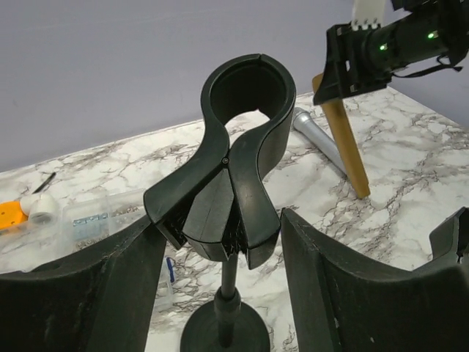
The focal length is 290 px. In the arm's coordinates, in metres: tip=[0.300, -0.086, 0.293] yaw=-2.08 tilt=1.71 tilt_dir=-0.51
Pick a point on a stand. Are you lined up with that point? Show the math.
Stand: pixel (225, 324)
Going straight down, the gripper lands at: (224, 215)
Offset right in the image ≈ 0.002 m
Offset up in the image ≈ 0.016 m (as if seen from straight overhead; perspective puts the point's pixel below the landing spot)
Image right, in the arm's axes = (cos(yaw), sin(yaw)) = (cos(-2.08), sin(-2.08)) = (-0.487, -0.873)
Image up, in the arm's axes = (-sin(yaw), cos(yaw)) = (0.873, -0.487)
Move = offset right × image right + offset up × image up = 0.002 × (-0.487, -0.873) + 0.016 × (0.873, -0.487) = (0.013, -0.010) m
Goal = tip + move = (0.300, -0.086) + (0.013, -0.010) = (0.313, -0.096) m
Length of the move = √(0.013² + (-0.010)²) = 0.016 m
Lined up (within 0.02 m)? 0.016 < 0.02, so yes
